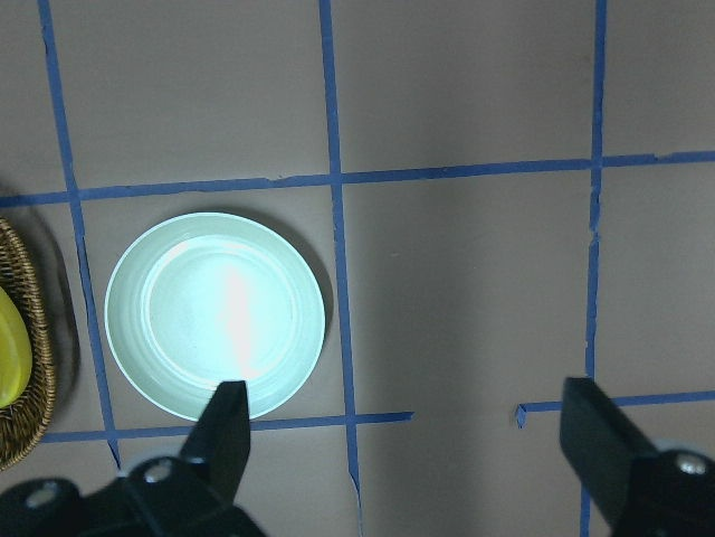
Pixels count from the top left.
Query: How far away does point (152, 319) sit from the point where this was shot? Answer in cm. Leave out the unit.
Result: 48.6
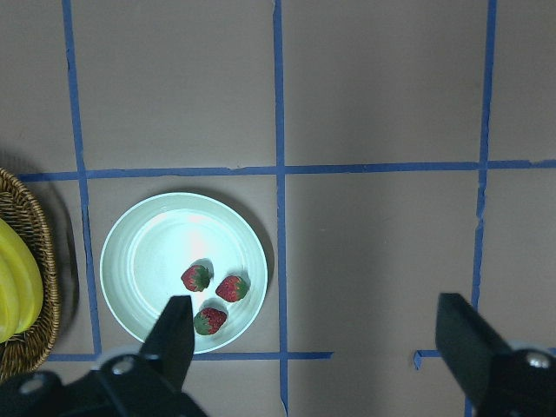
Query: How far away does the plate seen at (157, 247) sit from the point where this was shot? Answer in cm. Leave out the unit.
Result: 48.8
